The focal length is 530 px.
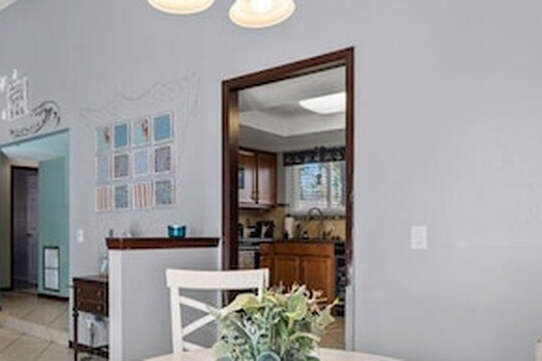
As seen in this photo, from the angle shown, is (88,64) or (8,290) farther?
(8,290)

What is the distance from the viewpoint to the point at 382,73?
2.98m

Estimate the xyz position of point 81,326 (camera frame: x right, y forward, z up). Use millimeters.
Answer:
(-1633, 4227, -1253)

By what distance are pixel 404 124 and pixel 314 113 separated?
13.0ft

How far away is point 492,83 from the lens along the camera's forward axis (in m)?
2.67

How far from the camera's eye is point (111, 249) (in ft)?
10.0

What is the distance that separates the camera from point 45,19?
509 cm

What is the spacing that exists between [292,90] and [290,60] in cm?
230

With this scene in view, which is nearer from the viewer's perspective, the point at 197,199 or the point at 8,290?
the point at 197,199

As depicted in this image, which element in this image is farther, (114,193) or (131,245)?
(114,193)

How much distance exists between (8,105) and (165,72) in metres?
2.60

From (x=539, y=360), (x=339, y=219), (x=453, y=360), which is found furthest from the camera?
(x=339, y=219)

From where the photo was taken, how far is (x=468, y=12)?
2.76 meters

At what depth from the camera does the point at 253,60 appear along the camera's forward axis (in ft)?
11.5

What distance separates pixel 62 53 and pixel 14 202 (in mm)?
4457

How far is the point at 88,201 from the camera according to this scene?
456cm

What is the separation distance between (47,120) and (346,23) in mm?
3185

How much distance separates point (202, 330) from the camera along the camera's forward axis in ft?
11.6

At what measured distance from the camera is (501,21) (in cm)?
268

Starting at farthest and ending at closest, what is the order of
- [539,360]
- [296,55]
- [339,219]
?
[339,219]
[296,55]
[539,360]

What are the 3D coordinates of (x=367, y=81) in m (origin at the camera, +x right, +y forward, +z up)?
(0.49, 3.03, 0.52)

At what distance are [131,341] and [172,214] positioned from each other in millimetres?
1117

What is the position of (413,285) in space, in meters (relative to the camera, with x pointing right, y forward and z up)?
(0.71, 2.80, -0.55)
